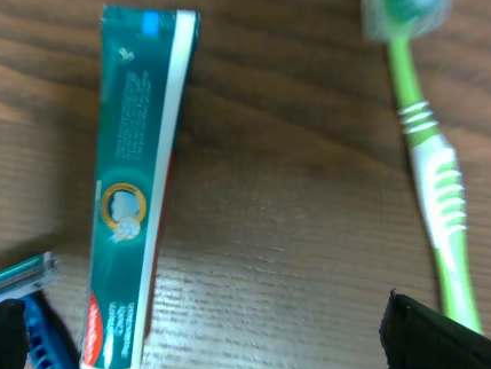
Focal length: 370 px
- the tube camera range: 121mm
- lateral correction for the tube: Left
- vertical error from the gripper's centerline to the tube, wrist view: Up: 63mm
